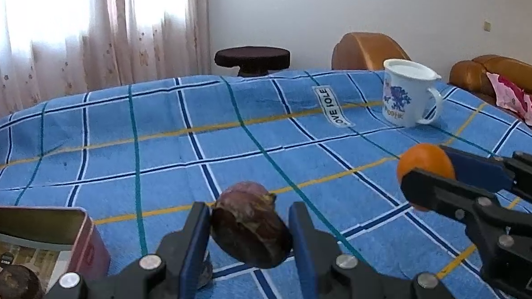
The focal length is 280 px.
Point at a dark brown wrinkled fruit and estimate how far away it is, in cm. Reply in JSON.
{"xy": [250, 236], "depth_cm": 10.2}
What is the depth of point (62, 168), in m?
0.307
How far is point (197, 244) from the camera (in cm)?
9.2
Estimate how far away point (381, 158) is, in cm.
32.1
